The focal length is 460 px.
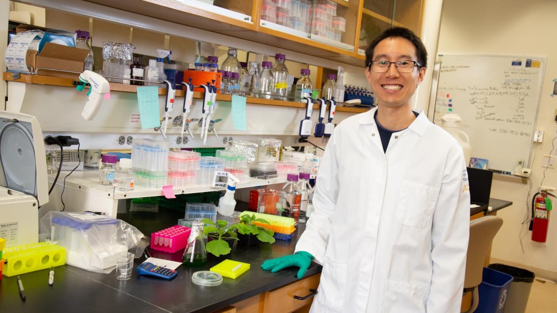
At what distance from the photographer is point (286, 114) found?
9.25 feet

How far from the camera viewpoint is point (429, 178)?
61.4 inches

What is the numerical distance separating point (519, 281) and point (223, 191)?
7.76 feet

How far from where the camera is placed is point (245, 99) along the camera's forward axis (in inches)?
94.6

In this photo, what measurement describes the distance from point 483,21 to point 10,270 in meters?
5.08

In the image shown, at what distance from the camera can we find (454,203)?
1.55 metres

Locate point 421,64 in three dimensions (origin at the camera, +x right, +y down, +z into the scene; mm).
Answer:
(512, -331, 1658)

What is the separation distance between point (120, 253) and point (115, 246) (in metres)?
0.04

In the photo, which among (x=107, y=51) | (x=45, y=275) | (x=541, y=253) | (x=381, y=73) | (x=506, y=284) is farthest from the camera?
(x=541, y=253)

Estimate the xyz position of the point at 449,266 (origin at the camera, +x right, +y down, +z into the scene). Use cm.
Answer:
(57, 37, 155)

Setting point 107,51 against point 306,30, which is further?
point 306,30

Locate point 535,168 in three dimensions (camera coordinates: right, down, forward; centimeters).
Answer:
(263, 12, 475)

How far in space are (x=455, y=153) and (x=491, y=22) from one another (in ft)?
13.3

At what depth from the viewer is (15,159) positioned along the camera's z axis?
60.3 inches

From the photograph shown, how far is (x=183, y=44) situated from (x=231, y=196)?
0.90 m

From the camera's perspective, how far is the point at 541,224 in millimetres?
4617

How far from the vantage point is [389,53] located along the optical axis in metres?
1.62

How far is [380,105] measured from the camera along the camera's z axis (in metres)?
1.69

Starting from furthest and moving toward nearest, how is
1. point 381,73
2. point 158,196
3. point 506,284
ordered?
point 506,284, point 158,196, point 381,73

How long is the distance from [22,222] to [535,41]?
4.96 meters

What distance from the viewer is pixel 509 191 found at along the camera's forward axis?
193 inches

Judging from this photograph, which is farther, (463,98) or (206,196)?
(463,98)
